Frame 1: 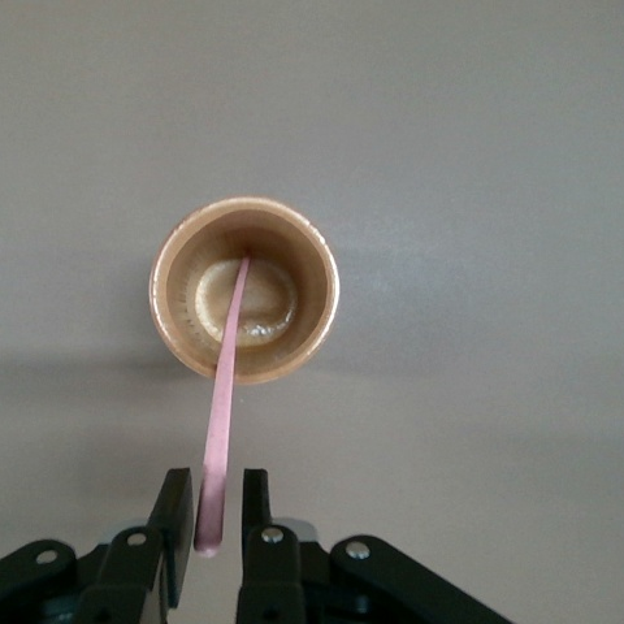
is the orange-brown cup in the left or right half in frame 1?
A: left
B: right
A
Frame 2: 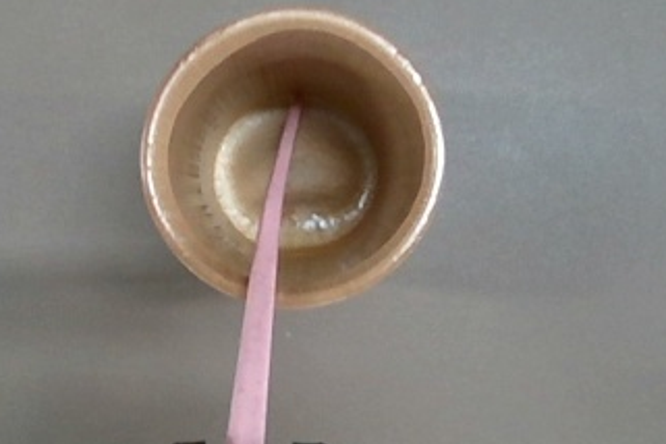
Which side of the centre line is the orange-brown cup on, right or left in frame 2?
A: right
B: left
B
